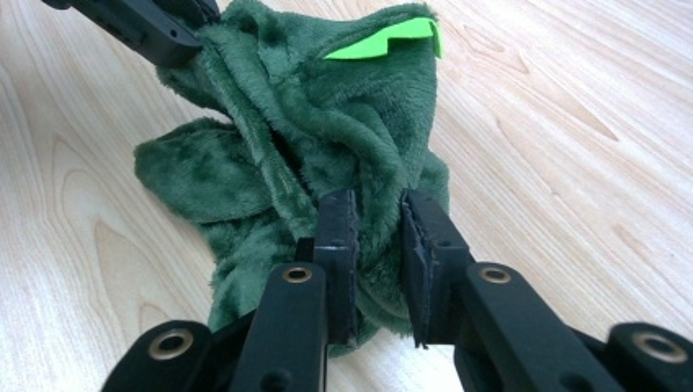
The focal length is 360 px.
Say whether the tag at [384, 41] is located less than 0.05 m from the camera that shot this. Answer yes or no. no
How much distance separates the camera from the point at [476, 242], in m? 0.192 m
dist the cloth at [327, 123] to the point at [53, 296], in m? 0.172 m
What's the range from the camera to the cloth at [327, 123], in m? 0.107 m
distance camera the point at [245, 44]
[m] 0.147 m
Find the distance between the point at [92, 376] and the tag at [384, 41]. [m] 0.189 m
